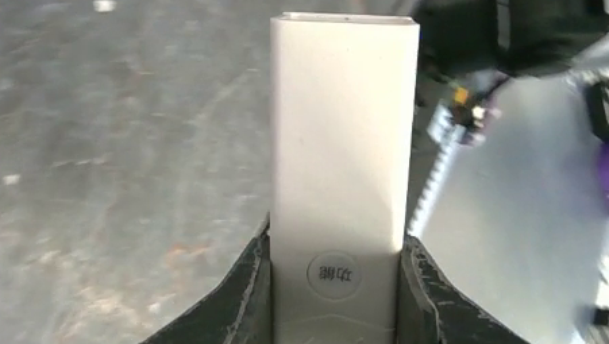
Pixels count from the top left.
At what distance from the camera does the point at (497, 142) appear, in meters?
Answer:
0.590m, roughly.
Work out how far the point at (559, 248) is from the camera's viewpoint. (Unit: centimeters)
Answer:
That's 68.6cm.
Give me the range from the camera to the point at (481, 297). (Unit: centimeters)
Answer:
54.0cm.
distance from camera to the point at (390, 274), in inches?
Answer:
That's 4.8in.
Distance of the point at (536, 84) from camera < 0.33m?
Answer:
nope
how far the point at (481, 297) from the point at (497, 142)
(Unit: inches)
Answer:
It's about 6.3in.
